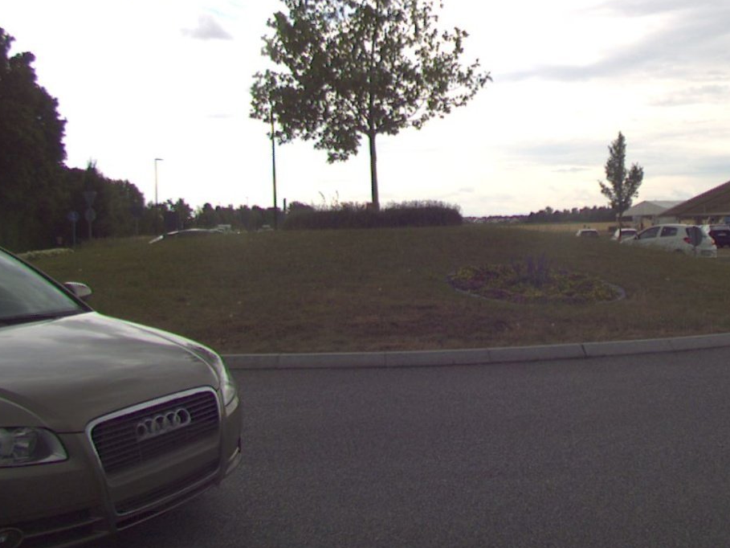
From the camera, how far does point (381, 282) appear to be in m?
11.9

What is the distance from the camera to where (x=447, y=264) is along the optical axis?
13229 millimetres

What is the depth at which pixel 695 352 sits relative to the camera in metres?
7.94

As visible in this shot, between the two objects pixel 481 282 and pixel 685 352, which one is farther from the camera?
pixel 481 282

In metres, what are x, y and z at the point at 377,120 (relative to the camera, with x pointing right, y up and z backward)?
(0.33, 3.54, -18.93)

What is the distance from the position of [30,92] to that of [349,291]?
45289 mm

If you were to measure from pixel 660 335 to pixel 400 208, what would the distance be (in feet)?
31.3

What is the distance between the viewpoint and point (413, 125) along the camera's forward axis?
1968cm

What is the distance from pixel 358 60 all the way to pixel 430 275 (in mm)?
8902

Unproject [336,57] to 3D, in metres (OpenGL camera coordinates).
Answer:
(-0.61, 4.85, -18.42)

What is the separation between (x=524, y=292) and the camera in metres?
11.4

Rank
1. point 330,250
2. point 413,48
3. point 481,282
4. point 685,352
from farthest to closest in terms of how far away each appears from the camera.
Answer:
point 413,48, point 330,250, point 481,282, point 685,352

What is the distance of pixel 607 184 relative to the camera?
120 feet

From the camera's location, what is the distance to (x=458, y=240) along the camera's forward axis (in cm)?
1513

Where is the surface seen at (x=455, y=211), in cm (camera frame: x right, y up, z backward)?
(218, 143, -1882)

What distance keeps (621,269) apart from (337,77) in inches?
347

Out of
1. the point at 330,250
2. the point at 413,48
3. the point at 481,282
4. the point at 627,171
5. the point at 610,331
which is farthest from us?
the point at 627,171

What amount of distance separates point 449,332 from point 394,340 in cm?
75

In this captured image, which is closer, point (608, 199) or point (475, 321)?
point (475, 321)

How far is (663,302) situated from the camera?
11064mm

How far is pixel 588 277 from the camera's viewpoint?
41.0 feet

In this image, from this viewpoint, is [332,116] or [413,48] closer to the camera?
[413,48]

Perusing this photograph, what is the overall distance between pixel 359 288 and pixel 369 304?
0.95 m
